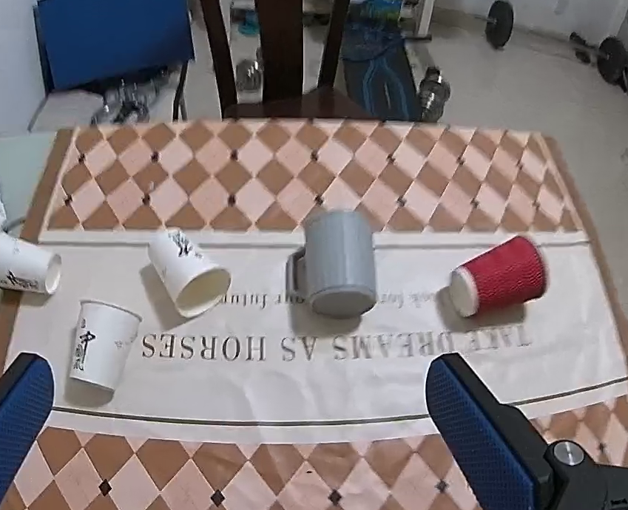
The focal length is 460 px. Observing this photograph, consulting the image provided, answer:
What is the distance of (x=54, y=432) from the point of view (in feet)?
1.430

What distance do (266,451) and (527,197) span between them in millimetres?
559

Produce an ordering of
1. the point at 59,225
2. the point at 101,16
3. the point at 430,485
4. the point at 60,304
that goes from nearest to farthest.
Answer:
the point at 430,485, the point at 60,304, the point at 59,225, the point at 101,16

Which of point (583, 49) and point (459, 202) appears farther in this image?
point (583, 49)

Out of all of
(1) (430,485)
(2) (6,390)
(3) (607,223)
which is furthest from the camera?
(3) (607,223)

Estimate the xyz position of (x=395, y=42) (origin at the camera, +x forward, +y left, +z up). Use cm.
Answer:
(184.9, -39.2, 93.1)

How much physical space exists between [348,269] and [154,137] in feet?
1.325

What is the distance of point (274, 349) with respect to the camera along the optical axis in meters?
0.527

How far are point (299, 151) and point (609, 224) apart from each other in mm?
1653

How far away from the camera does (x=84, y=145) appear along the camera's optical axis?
26.12 inches

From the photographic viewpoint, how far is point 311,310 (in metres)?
0.558

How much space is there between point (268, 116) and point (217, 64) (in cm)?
20.4

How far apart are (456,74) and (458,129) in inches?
61.98

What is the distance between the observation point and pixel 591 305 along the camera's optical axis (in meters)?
0.602

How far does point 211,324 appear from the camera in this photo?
534mm

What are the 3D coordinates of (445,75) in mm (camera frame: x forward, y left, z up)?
(2079, -685, 874)

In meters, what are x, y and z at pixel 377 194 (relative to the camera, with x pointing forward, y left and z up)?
(0.665, -0.095, 0.089)

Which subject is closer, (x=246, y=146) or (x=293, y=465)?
(x=293, y=465)

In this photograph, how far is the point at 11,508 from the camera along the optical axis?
374mm

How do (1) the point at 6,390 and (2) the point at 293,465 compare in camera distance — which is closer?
(1) the point at 6,390

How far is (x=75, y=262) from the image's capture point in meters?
0.553

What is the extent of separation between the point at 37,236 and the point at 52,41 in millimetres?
845

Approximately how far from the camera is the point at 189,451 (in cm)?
45.3
